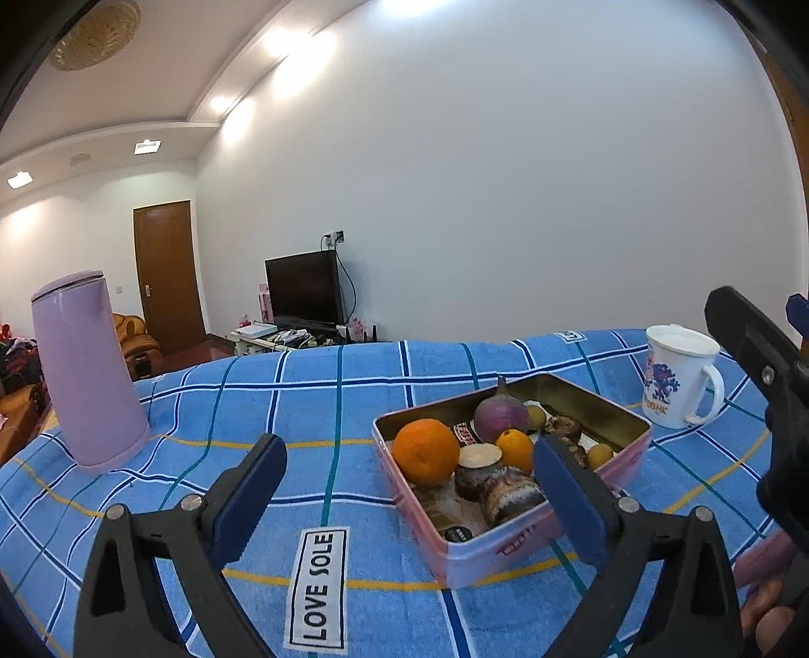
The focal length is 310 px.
Looking at this photo, is the small yellowish fruit or the pink tin farther from where the picture was taken? the small yellowish fruit
From the camera's point of view, which is nearer: the big orange @ x=424, y=450 or the blue checked cloth? the big orange
2 cm: is the big orange @ x=424, y=450 wider than that? Reply YES or NO. YES
In this image, which is closer: the stem or the smaller orange @ x=515, y=447? the smaller orange
